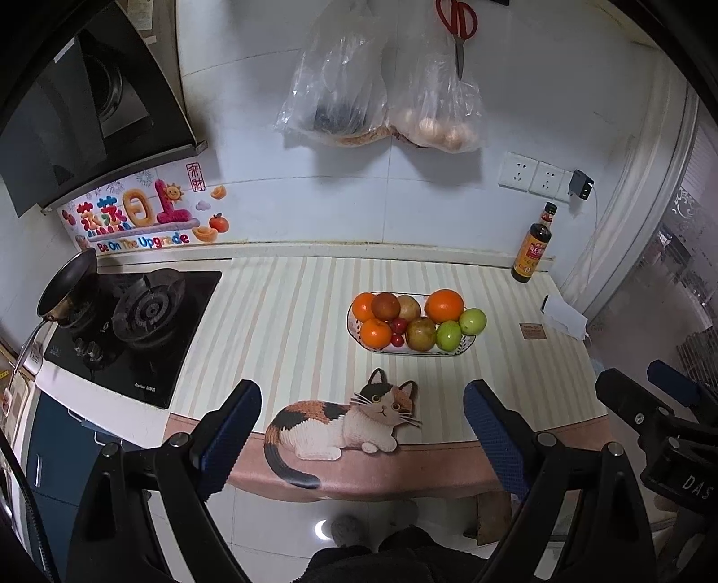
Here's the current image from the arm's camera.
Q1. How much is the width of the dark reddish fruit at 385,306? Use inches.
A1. 2.1 in

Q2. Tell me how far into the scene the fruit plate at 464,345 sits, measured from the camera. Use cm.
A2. 52.9 cm

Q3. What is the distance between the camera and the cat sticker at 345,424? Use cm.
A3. 44.7 cm

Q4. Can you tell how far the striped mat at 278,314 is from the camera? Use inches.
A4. 23.6 in

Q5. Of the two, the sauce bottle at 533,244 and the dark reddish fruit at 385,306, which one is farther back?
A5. the sauce bottle

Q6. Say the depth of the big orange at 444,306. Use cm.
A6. 53.3 cm

